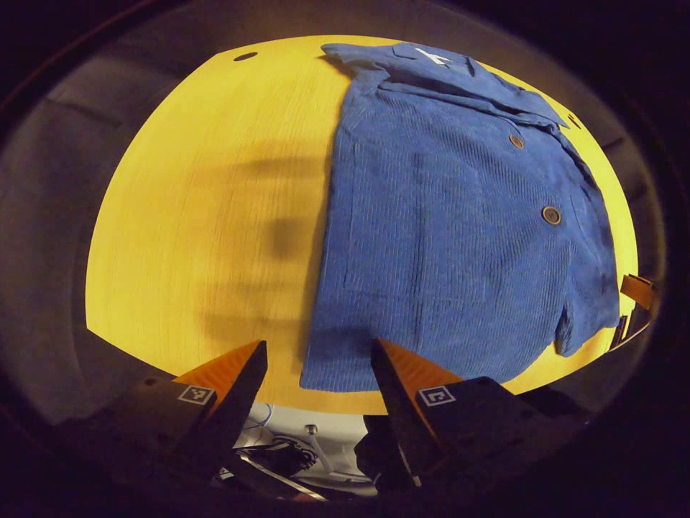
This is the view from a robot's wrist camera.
Is the surface at (x=320, y=373) more distant from the camera than 7 centimeters? True or false?
True
Which of the surface at (x=168, y=347) or the surface at (x=401, y=353) is the shorter distance from the camera? Answer in a sentence.
For the surface at (x=168, y=347) versus the surface at (x=401, y=353), closer to the camera is the surface at (x=401, y=353).
Please compute the straight-line distance between the surface at (x=179, y=414) and the surface at (x=168, y=347). Answer in a sentence.
The surface at (x=179, y=414) and the surface at (x=168, y=347) sit about 18.2 centimeters from each other.
The surface at (x=280, y=298) further away than the surface at (x=179, y=414)? True or false?
True
Between the surface at (x=280, y=298) and the surface at (x=401, y=353), how far is it? Answer in a sentence.
In the real scene, the surface at (x=401, y=353) and the surface at (x=280, y=298) are separated by 10.7 centimeters, point to point.
What's the 3D distance the surface at (x=320, y=373) to the surface at (x=315, y=326)? Answer in a sentence.
The straight-line distance between the surface at (x=320, y=373) and the surface at (x=315, y=326) is 4.5 centimeters.
Estimate how far from the lens the surface at (x=315, y=326) is. Answer in a sentence.
The range from the camera to the surface at (x=315, y=326) is 16.9 centimeters.
Depth estimate for the surface at (x=239, y=224), please. Answer in a sentence.
The surface at (x=239, y=224) appears at a camera distance of 18.9 centimeters.
